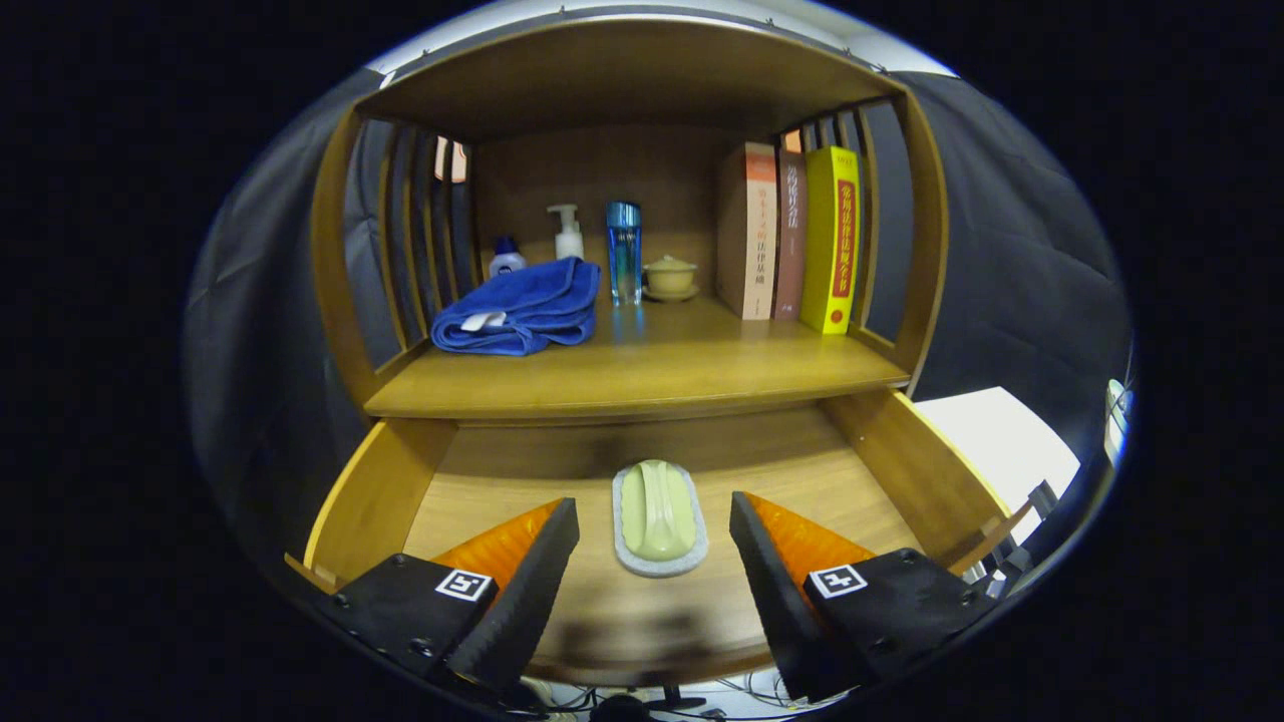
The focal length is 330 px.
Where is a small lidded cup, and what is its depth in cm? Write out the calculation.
Position in the image: (670, 277)
Opposite edges: (644, 278), (696, 278)
Size in the image = 696 − 644 = 52 px
Physical size ≈ 7.8 cm
Distance from the camera = focal length × physical size ÷ size in the image = 330 × 7.8 ÷ 52 = 49.5 cm
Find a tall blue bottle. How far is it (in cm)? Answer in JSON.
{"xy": [623, 251], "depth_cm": 46.6}
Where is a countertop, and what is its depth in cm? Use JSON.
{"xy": [642, 376], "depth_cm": 27.3}
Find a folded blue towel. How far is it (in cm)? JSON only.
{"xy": [522, 306], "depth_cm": 32.1}
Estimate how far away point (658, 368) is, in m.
0.285
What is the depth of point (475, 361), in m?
0.308
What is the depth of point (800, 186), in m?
0.319
